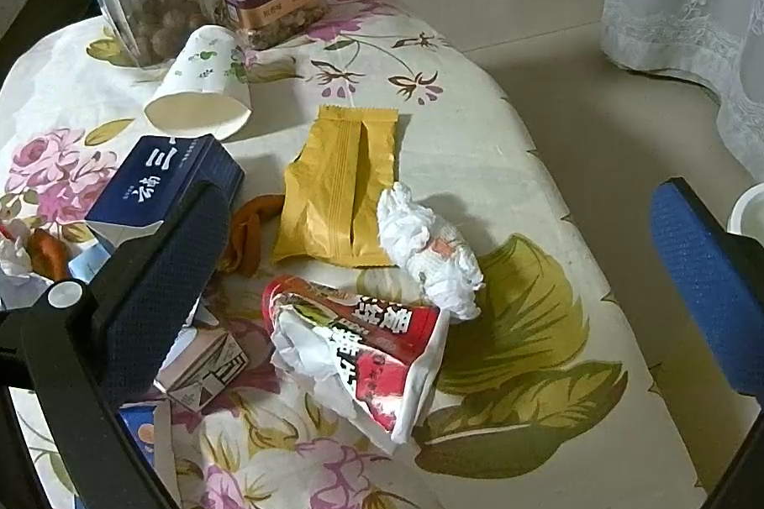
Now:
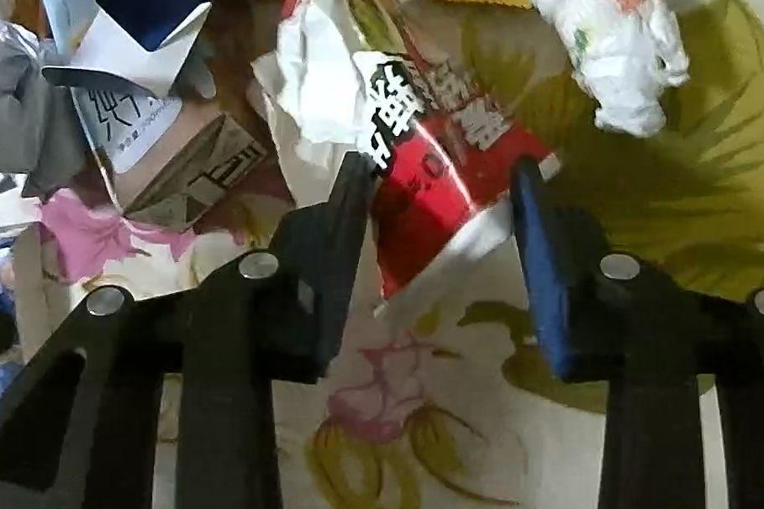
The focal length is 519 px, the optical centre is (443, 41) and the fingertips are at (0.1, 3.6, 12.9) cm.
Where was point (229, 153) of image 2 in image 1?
[228, 359]
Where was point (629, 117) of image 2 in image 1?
[457, 311]
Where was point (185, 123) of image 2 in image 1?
[200, 341]
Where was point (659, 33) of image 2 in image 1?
[464, 266]
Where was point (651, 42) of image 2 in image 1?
[460, 271]
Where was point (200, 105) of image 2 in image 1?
[209, 330]
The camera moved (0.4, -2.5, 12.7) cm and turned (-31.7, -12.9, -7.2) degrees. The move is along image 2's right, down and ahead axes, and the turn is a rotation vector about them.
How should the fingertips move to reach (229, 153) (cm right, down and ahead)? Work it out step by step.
Same point in image 1: (228, 359)
Lens distortion: too large to triangulate
Depth by eye ≈ 15.0 cm
Right of the camera ≈ -6.7 cm
Down from the camera ≈ 3.5 cm
From the fingertips = (right, down, depth) - fingertips = (-6.7, 3.5, 15.0) - (0.1, 3.6, 12.9) = (-6.8, -0.1, 2.1) cm
Is that point where the fingertips would close? no
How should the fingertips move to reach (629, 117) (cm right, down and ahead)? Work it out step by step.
Same point in image 1: (457, 311)
Lens distortion: too large to triangulate
Depth by eye ≈ 13.6 cm
Right of the camera ≈ 5.1 cm
Down from the camera ≈ 2.1 cm
From the fingertips = (right, down, depth) - fingertips = (5.1, 2.1, 13.6) - (0.1, 3.6, 12.9) = (5.0, -1.5, 0.7) cm
Is that point where the fingertips would close? no
